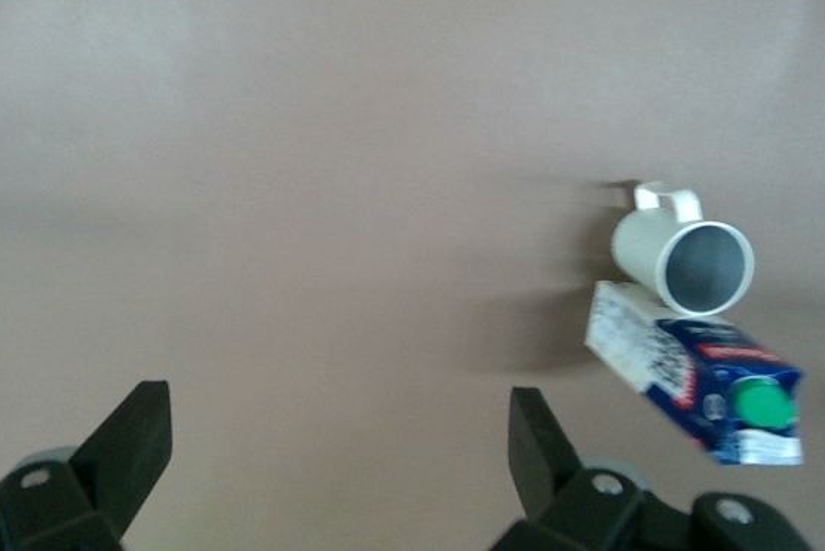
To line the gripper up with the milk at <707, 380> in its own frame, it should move 25.5cm to the right and 9.4cm down.
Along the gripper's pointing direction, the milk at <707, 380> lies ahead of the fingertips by 25.3cm.
